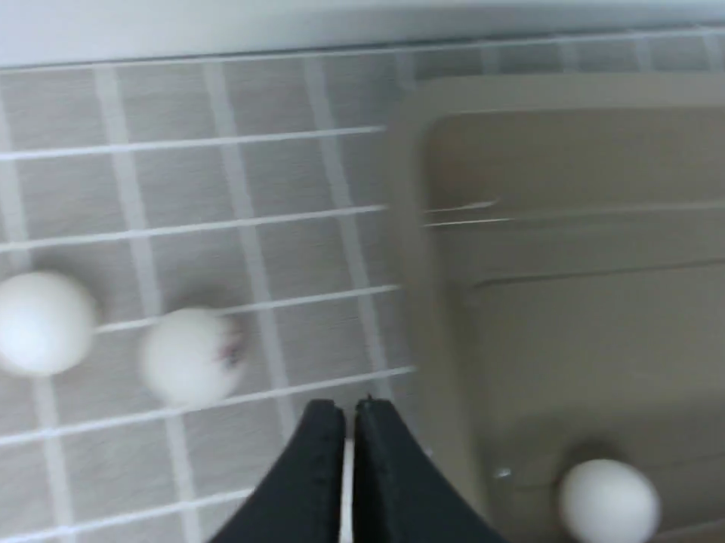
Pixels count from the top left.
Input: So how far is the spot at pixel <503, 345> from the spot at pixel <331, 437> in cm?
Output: ~23.9 cm
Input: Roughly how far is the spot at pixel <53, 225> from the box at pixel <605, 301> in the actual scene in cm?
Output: ~26.2 cm
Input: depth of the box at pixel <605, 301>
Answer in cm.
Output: ~34.9 cm
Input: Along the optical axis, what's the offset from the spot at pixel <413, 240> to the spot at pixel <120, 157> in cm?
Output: ~7.4 cm
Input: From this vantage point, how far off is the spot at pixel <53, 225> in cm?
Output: ~27.9 cm
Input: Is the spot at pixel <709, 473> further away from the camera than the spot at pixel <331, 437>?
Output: Yes
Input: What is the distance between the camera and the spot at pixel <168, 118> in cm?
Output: ~30.2 cm
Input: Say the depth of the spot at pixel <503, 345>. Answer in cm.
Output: ~32.6 cm
